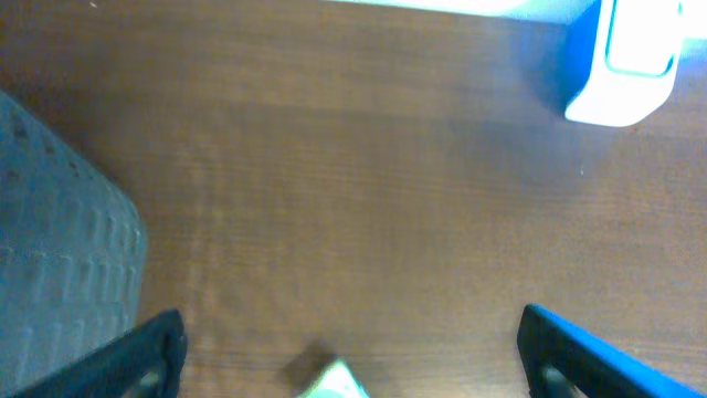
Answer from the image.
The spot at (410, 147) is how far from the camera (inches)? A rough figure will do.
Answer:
About 16 in
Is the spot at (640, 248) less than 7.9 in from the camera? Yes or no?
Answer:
No
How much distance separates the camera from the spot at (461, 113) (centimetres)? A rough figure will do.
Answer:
About 41 cm
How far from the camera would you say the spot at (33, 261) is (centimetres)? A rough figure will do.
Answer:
About 18 cm
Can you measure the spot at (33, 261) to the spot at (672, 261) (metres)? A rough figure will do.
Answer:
About 0.55 m
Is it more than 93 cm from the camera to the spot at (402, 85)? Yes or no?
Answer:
No
